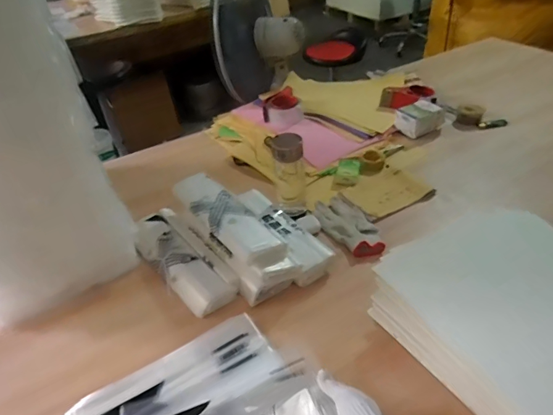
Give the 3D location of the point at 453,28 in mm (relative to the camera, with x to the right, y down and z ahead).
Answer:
(959, -969, 2336)

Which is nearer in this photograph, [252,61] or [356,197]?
[356,197]

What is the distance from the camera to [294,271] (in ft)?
2.475

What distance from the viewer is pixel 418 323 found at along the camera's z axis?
59.3 centimetres

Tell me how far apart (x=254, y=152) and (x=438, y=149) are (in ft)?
1.554

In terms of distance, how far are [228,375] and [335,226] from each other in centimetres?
38.2

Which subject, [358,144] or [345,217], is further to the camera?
[358,144]

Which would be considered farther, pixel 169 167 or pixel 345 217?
pixel 169 167

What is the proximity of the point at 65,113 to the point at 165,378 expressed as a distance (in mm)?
433

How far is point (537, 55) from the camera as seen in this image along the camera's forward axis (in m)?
1.342

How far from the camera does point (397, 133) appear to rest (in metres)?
1.201

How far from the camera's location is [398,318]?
2.074 ft

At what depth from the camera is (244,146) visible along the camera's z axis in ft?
3.927

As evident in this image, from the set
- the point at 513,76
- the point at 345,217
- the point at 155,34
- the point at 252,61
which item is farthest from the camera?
the point at 155,34

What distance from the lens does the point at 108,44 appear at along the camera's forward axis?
7.968 ft

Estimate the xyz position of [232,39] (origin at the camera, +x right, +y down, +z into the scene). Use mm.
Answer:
(-151, -575, 1477)

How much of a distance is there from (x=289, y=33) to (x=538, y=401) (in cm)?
117.6

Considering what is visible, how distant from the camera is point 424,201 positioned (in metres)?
0.981

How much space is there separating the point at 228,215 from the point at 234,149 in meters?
0.434

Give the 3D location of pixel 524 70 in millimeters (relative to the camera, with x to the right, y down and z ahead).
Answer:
(749, -413, 1300)

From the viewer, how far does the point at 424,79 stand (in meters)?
1.497

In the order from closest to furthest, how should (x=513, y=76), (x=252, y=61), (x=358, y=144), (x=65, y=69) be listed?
1. (x=65, y=69)
2. (x=358, y=144)
3. (x=513, y=76)
4. (x=252, y=61)

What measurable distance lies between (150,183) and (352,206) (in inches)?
22.85
